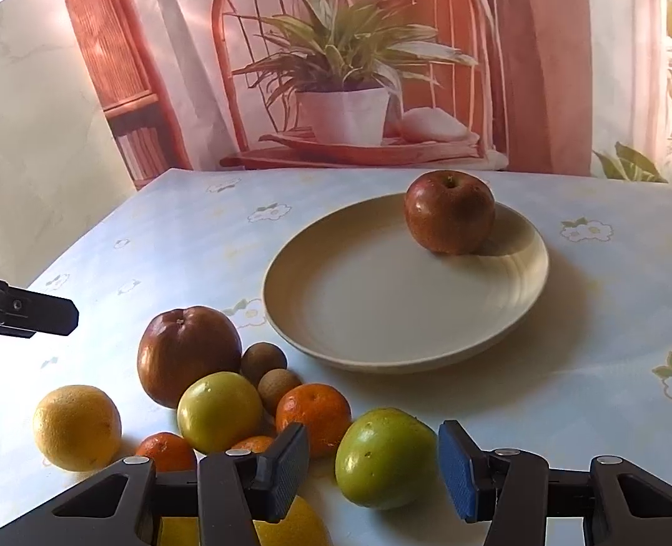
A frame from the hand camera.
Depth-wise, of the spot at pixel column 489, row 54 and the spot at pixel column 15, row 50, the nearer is the spot at pixel column 489, row 54.
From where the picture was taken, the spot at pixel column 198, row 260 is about 459mm away.
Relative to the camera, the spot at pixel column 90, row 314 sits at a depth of 430mm.
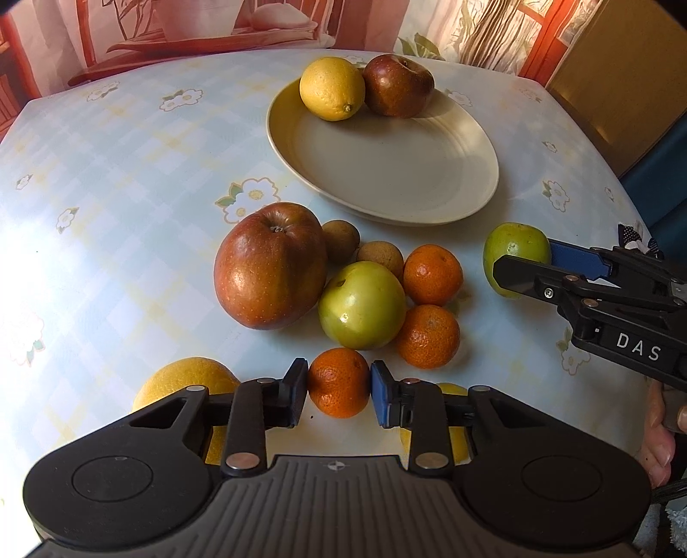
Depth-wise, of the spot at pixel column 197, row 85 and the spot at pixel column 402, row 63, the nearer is the spot at pixel column 402, row 63.
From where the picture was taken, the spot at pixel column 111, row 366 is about 147mm away.
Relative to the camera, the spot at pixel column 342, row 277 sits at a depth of 153mm.
